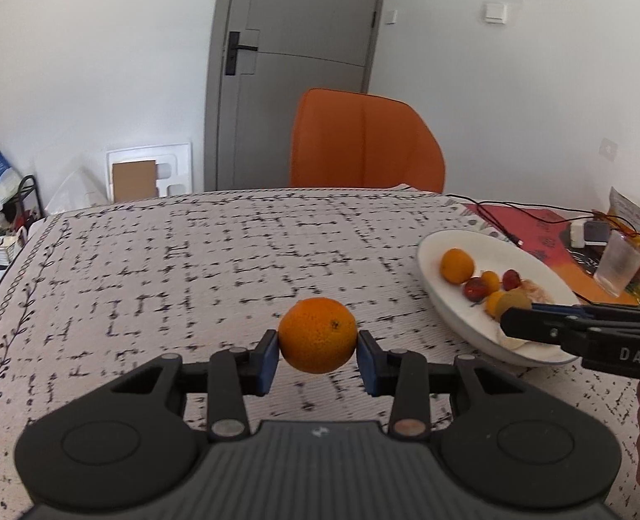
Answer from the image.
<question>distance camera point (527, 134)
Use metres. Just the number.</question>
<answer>0.78</answer>
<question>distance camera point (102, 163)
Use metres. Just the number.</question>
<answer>1.27</answer>
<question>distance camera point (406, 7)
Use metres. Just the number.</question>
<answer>1.13</answer>
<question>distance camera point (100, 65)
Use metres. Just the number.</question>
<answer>0.99</answer>
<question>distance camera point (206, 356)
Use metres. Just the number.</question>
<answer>0.20</answer>
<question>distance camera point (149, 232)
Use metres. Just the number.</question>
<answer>0.32</answer>
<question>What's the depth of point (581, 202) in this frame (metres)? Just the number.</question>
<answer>0.64</answer>
